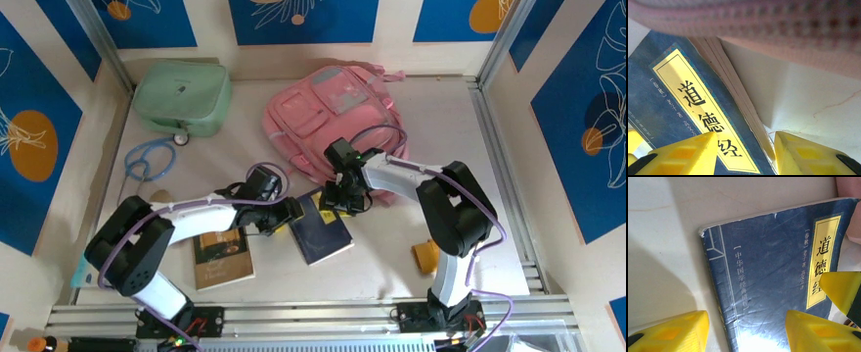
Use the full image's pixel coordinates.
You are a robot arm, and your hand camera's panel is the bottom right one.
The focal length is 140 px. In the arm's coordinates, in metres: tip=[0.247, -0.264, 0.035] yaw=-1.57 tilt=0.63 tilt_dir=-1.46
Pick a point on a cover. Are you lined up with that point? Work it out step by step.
Cover: pixel (766, 286)
Spot straight below the gripper: (739, 310)
Error right in the image ≈ 0.023 m
Error up in the image ≈ 0.013 m
Image right, in the arm's axes = (cos(yaw), sin(yaw)) = (cos(-1.57), sin(-1.57)) = (0.001, -1.000)
Image up, in the arm's axes = (-sin(yaw), cos(yaw)) = (1.000, 0.001)
Move = error right · image right + error up · image up = 0.023 · (0.001, -1.000) + 0.013 · (1.000, 0.001) = (0.013, -0.023) m
Target = tip + move = (0.247, -0.264) + (0.013, -0.023) = (0.260, -0.287) m
Length of the move = √(0.013² + (-0.023)²) = 0.026 m
Lined up (within 0.02 m)? 0.026 ≥ 0.02, so no
